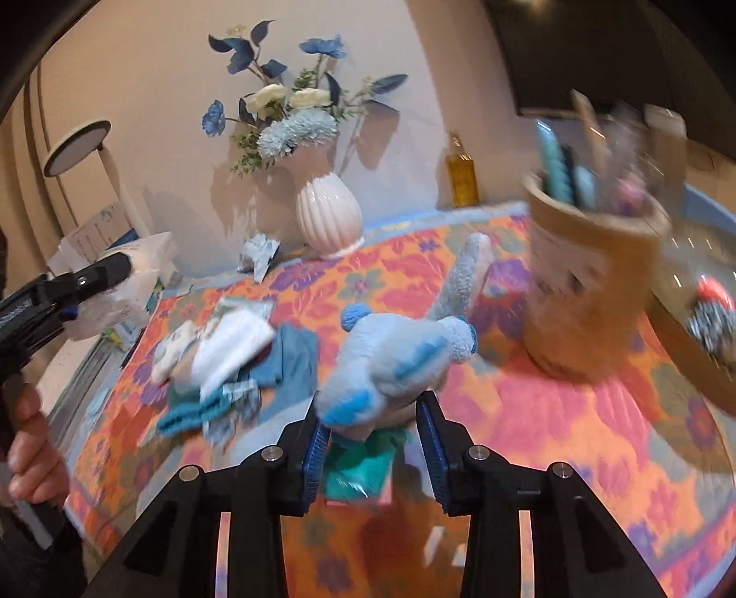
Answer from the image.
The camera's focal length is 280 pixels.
1. Of the spot at (x=404, y=226) and the spot at (x=321, y=437), which sits deeper in the scene?
spot at (x=404, y=226)
2. In this picture, how far from the camera is the spot at (x=481, y=488), in cm? Digits only.
6.2
3. How long would a straight line from the spot at (x=226, y=231) to the spot at (x=265, y=174) be, in cm? Digits only.
15.1
4. Pick the nearer of the spot at (x=265, y=174) and the spot at (x=226, y=231).
spot at (x=265, y=174)
5. Could you estimate how far the spot at (x=261, y=308) is from the camera, in cm? Digits only.
27.4
6. What's the camera's distance to the spot at (x=318, y=248), in cm? Digits only.
39.0
7. Can you measure the spot at (x=481, y=488) to the spot at (x=318, y=248), in cm? Digits only.
37.7
